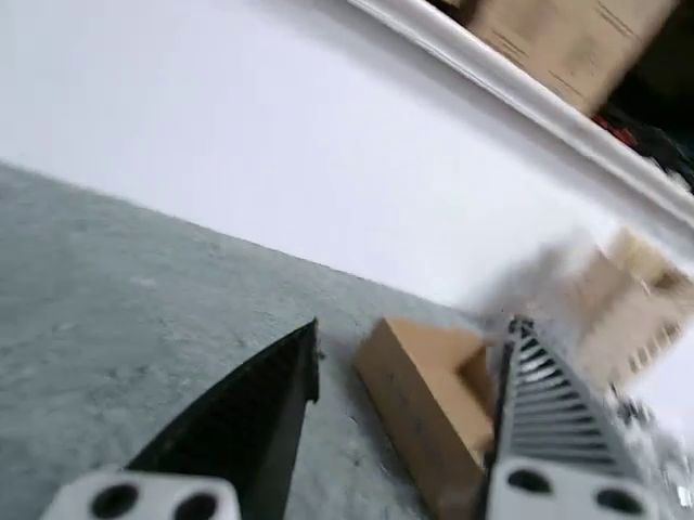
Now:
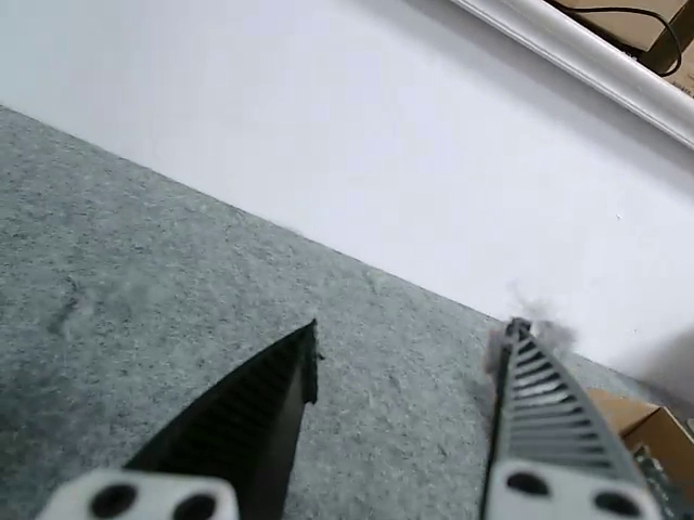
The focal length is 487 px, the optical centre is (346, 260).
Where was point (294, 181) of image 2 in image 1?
[119, 145]
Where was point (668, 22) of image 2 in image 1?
out of view
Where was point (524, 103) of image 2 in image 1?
[355, 59]
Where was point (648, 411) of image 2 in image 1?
[483, 342]
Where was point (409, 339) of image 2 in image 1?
[261, 303]
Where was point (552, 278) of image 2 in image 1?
[398, 232]
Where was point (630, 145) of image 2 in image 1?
[455, 101]
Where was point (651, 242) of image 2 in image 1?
[479, 191]
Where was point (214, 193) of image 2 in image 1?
[22, 162]
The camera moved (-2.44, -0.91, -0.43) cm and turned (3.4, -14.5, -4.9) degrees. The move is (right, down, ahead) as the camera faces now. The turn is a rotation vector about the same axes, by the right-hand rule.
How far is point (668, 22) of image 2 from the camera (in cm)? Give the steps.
Same point in image 1: out of view, so can't triangulate
Depth by eye ≈ 39.8 cm
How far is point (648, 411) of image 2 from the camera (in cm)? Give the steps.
Same point in image 1: (483, 342)
Lens distortion: small
With the camera's turn undone = (483, 342) rotated by (-3.4, 14.5, 4.9) degrees = (622, 402)
Parallax in x = 622 - 648 = -26 px
Pixels from centre = 622 - 346 = 276 px
Depth = (focal length * move right - pixels from centre * move ahead) / parallax = (487 * (-2.44) - 276 * (-0.43)) / (-26) = (-1188.28 - (-118.68)) / (-26) = -1069.6 / (-26) = 41.1 cm
